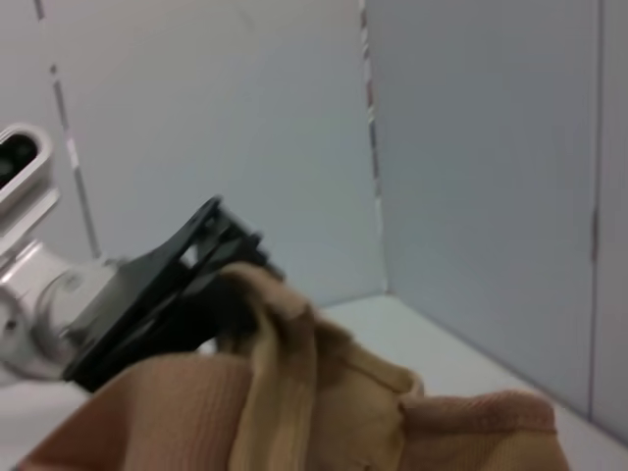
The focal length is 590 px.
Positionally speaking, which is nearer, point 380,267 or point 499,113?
point 499,113

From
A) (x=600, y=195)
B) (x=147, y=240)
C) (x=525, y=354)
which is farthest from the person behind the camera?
(x=147, y=240)

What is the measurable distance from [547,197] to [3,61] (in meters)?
0.610

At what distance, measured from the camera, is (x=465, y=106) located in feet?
2.186

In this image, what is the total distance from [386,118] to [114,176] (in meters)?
0.370

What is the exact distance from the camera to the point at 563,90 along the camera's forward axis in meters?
0.540

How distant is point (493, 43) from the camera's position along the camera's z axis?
608 mm

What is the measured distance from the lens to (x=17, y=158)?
26.0cm

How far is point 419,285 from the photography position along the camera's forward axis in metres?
0.840

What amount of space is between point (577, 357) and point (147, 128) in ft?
1.839

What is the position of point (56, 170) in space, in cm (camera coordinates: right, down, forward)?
(-32.2, -8.2, 73.1)

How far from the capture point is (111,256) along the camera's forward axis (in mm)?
781

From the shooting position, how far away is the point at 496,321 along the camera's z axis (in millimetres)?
693

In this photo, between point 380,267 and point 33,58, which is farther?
point 380,267

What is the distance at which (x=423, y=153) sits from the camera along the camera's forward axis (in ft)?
2.498

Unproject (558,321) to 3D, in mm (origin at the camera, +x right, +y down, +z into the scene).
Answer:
(238, 84, 599)

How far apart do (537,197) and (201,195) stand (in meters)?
0.430

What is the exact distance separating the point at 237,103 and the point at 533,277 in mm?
430

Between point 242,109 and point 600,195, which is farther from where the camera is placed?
point 242,109

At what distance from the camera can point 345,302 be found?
0.898 meters

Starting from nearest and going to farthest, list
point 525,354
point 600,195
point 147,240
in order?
point 600,195 < point 525,354 < point 147,240

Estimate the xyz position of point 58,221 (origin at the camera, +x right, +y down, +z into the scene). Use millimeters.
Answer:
(-327, -20, 747)

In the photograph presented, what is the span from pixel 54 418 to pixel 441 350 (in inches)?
17.67
